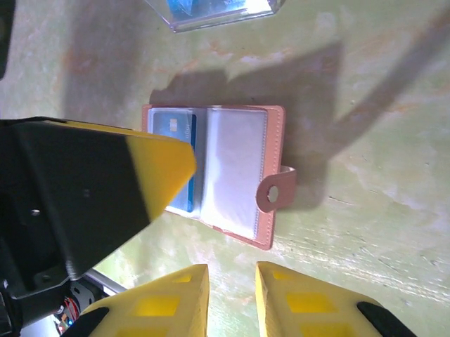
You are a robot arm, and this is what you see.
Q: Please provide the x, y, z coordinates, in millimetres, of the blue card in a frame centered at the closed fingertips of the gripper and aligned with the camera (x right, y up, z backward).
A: -40, 74, -145
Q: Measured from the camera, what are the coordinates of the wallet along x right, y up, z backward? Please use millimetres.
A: 7, 0, -211
